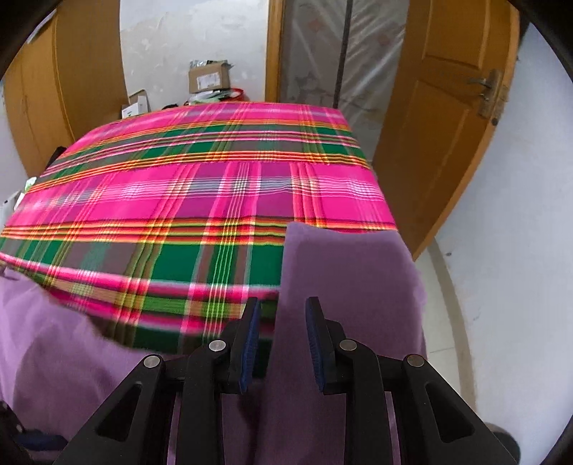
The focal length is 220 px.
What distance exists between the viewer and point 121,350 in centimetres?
11.0

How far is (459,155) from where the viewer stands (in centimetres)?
55.1

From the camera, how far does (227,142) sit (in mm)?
288

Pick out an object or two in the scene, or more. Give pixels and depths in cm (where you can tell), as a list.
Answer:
- open wooden door [448, 118]: 58.4 cm
- purple sleeve [347, 272]: 15.8 cm
- wooden wardrobe [54, 89]

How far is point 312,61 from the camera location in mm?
1045

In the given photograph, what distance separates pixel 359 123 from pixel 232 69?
984 mm

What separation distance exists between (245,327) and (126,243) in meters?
0.157

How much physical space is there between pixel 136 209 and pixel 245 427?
225 millimetres

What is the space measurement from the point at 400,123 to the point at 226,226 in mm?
1364

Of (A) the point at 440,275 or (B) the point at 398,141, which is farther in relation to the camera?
(B) the point at 398,141

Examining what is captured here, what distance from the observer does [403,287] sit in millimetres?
148

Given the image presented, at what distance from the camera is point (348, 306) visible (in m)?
0.142

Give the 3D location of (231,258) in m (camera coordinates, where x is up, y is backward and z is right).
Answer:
(-0.009, -0.167, -0.042)

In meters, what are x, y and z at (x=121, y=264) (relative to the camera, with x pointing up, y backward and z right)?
(-0.016, -0.153, -0.144)

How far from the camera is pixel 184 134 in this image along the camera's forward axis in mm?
311

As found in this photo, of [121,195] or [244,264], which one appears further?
[121,195]

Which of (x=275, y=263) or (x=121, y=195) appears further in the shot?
(x=121, y=195)

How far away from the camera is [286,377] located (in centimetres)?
11.3
